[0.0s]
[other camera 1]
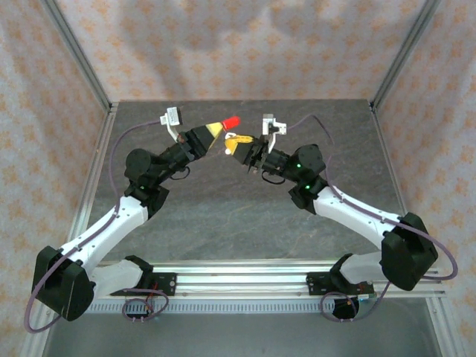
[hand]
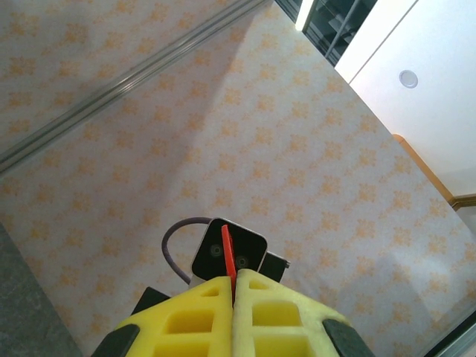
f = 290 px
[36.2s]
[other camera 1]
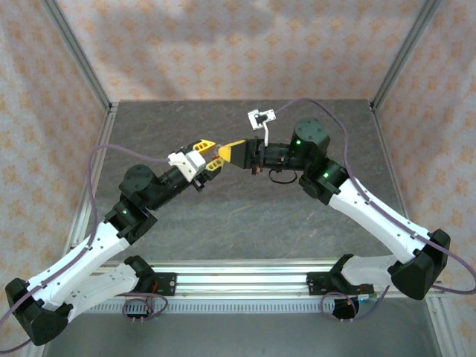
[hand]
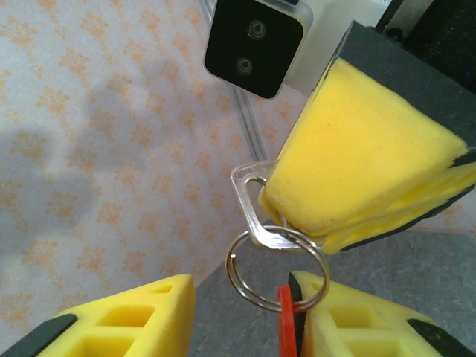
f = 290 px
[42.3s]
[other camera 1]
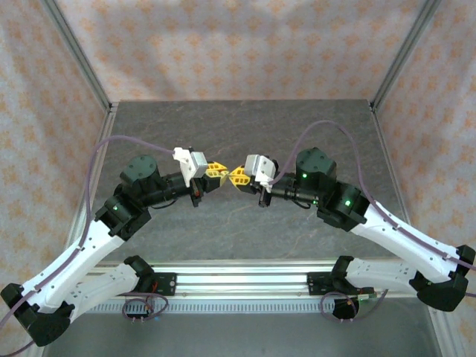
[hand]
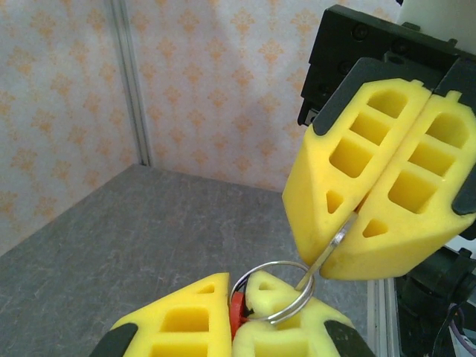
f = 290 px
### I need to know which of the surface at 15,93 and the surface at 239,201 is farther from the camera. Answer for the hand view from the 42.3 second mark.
surface at 239,201

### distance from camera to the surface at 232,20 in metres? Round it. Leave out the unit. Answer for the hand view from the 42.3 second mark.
0.7

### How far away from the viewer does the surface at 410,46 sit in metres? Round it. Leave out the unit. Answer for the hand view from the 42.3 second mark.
0.1

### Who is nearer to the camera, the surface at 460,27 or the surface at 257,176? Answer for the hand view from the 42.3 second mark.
surface at 460,27

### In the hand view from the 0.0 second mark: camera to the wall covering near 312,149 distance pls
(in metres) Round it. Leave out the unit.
0.8

